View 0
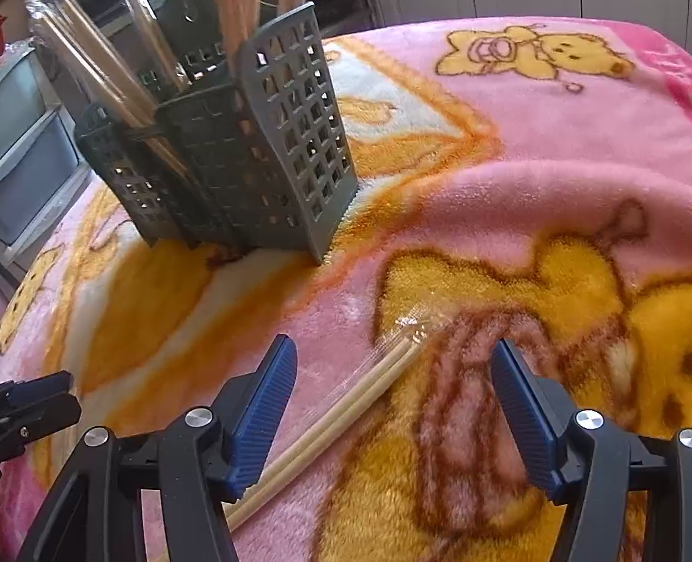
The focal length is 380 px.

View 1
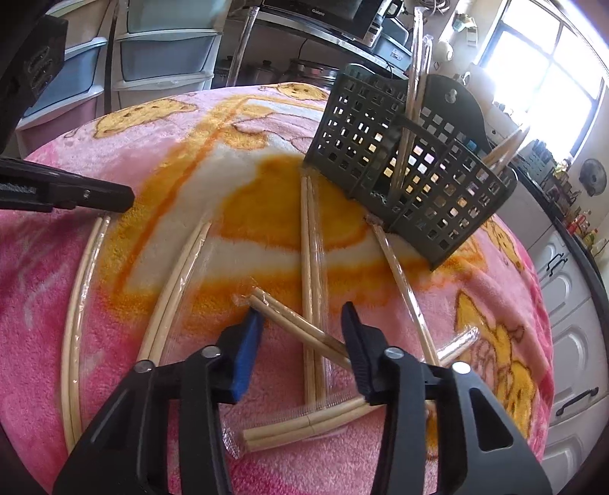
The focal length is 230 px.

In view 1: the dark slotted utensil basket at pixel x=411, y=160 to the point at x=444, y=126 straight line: 7.3 cm
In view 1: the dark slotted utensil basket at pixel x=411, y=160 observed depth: 18.1 cm
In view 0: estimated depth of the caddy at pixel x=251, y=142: 15.8 cm
